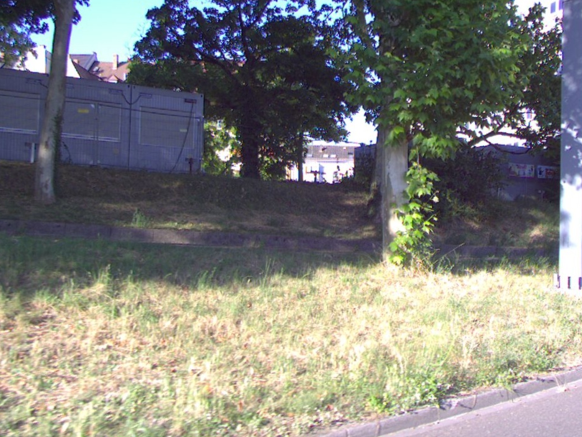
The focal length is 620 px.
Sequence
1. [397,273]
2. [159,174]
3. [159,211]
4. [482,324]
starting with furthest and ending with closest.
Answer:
[159,174] → [159,211] → [397,273] → [482,324]

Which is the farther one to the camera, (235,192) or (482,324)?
(235,192)

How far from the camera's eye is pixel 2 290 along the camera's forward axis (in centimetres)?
751

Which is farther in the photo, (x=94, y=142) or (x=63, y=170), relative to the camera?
(x=94, y=142)

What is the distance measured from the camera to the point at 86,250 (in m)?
9.41

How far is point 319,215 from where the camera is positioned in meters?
19.9

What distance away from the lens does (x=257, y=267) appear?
10.0 m

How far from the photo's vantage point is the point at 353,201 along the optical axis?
863 inches

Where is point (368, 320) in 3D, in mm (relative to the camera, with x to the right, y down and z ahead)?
(986, 1245, 7795)

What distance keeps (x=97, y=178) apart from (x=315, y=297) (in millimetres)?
10908

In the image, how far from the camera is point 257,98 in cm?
2383

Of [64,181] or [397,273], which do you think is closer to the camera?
[397,273]

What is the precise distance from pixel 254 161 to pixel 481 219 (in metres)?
9.00

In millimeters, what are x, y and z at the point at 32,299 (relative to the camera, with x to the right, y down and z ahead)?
(-3101, 933, 7448)

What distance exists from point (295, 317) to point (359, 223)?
40.1 feet

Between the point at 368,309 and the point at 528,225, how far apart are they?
18177mm

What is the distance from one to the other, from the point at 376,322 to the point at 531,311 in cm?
237

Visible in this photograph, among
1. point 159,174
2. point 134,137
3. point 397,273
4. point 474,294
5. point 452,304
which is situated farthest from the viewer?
point 134,137

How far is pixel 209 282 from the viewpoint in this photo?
8940 millimetres

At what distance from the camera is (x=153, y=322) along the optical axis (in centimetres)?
705

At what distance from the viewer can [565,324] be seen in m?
7.57

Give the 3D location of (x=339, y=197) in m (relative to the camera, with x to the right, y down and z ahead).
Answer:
(1.73, -0.73, 21.89)

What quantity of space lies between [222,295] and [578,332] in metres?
4.54
